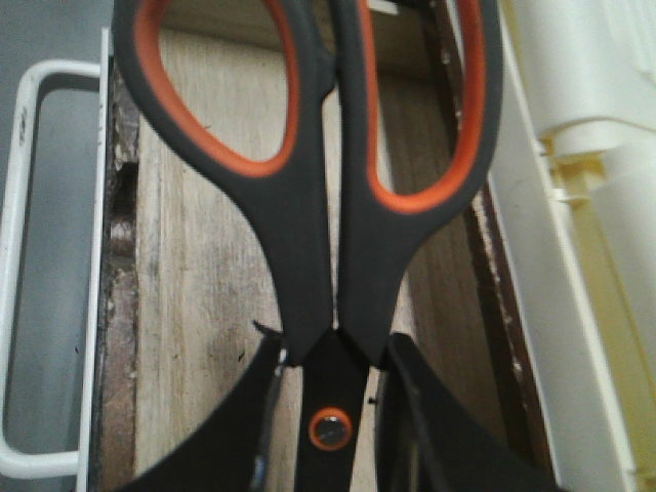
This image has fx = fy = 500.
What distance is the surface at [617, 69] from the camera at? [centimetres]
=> 20.9
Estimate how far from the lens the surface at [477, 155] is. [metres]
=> 0.108
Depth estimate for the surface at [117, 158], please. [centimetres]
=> 20.6
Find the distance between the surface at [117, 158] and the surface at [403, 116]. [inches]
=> 6.9
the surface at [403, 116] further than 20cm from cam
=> yes
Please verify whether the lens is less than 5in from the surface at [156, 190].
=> no
